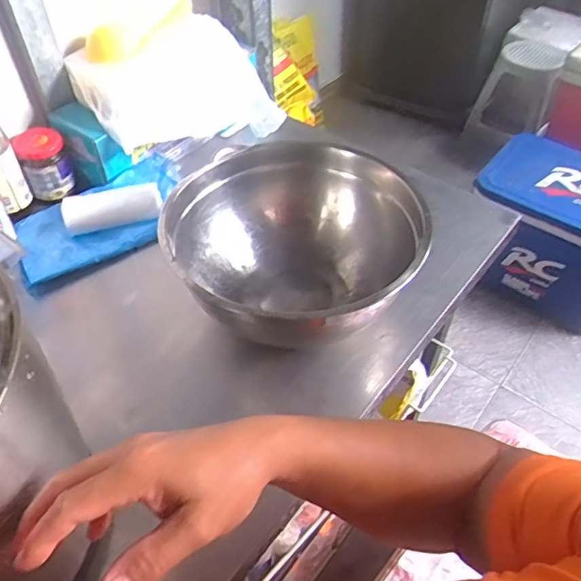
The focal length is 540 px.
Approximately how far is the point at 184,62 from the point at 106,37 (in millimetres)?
142

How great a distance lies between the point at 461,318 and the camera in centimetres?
199.1

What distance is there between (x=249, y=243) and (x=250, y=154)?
0.110m

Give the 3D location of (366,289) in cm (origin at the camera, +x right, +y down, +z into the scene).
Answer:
(9.7, -0.1, 68.7)

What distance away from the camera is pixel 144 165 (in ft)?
2.705

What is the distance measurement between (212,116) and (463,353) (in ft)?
4.385

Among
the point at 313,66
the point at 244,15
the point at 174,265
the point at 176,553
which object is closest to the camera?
the point at 176,553

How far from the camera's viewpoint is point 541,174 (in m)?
1.886

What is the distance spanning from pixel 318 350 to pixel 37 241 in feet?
1.426

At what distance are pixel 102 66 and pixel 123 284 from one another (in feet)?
1.060

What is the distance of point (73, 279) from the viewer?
0.736 m

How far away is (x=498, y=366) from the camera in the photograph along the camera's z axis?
1883mm

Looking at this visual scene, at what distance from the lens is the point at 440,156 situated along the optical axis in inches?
107.53

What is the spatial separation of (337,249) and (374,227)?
6.2cm

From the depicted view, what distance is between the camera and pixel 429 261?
2.365 ft

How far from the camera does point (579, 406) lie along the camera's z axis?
1757 mm

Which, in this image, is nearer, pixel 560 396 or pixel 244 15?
pixel 244 15

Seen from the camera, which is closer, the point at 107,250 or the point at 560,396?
the point at 107,250

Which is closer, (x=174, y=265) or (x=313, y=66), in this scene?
(x=174, y=265)

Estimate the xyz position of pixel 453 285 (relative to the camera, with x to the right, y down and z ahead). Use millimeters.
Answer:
(214, -7, 710)

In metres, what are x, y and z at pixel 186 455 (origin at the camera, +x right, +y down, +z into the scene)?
(-0.062, 0.099, 0.322)

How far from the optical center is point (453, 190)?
847 mm

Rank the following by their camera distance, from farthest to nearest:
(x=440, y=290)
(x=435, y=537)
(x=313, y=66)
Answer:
(x=313, y=66) → (x=440, y=290) → (x=435, y=537)
